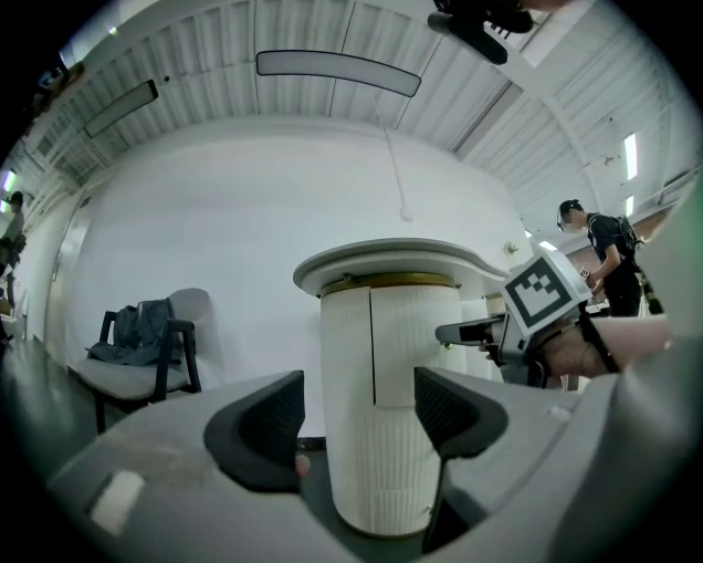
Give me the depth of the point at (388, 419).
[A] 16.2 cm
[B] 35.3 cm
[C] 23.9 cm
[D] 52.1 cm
C
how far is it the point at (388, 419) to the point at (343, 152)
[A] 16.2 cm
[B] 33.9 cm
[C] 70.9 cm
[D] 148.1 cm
D
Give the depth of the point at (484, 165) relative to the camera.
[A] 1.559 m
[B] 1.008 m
A
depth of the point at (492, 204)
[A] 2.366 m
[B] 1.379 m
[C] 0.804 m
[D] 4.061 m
B
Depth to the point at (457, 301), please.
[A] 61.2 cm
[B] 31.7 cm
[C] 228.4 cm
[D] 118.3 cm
B
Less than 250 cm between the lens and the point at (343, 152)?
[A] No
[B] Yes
B
